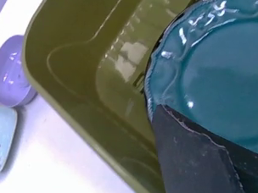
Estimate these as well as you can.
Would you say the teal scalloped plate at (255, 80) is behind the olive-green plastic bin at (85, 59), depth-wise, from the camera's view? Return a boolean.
false
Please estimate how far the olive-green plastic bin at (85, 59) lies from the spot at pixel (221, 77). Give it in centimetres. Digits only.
20.1
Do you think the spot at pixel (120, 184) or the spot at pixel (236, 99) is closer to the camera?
spot at pixel (236, 99)
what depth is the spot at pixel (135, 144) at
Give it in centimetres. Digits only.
39.4
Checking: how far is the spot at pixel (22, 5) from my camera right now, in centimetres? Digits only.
73.1
